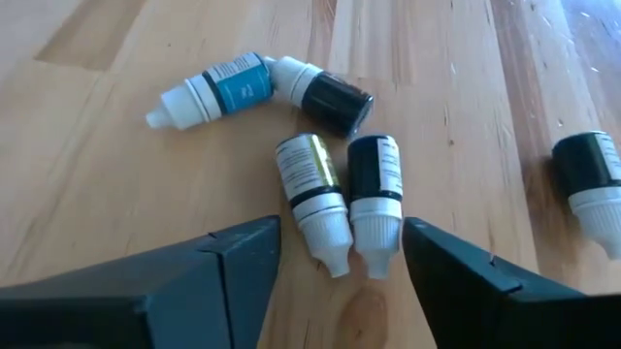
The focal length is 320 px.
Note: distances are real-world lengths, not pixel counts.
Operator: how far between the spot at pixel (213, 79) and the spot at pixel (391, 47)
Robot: 9.1 cm
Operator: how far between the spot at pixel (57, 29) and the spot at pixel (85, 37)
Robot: 1.4 cm
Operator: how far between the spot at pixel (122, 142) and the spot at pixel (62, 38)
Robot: 6.6 cm
